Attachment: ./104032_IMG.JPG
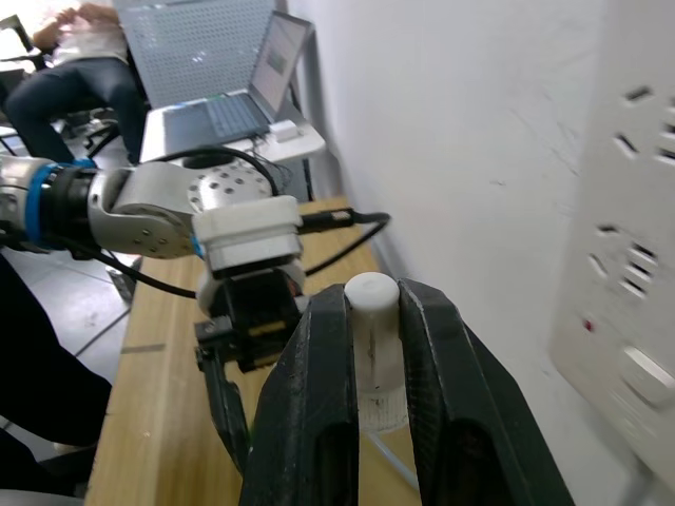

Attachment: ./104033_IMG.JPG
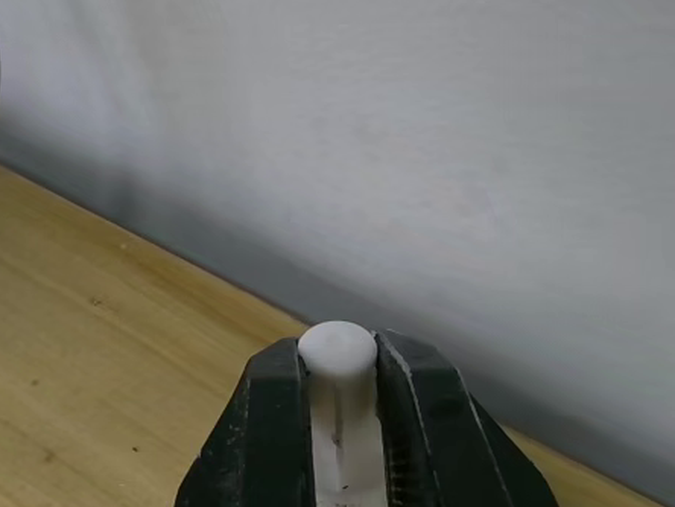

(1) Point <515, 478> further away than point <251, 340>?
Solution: No
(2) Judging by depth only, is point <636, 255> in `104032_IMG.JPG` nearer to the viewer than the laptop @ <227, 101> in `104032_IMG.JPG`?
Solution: Yes
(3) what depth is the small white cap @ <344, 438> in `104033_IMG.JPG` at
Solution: 9.7 cm
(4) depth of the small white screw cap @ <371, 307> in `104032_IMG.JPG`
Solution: 9.6 cm
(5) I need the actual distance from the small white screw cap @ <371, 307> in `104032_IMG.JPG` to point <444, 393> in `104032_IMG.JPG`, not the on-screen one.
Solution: 3.4 cm
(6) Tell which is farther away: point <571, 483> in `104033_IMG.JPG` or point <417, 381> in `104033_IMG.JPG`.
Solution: Point <571, 483> in `104033_IMG.JPG`
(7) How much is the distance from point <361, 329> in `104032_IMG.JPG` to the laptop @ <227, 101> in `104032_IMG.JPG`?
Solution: 123.7 cm
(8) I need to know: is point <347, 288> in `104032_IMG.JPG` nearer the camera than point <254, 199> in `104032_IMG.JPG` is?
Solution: Yes
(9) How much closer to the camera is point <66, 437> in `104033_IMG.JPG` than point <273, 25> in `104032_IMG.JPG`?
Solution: 88.6 cm
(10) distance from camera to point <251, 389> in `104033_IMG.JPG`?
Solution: 7.6 cm
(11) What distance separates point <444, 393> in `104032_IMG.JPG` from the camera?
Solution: 6.4 cm
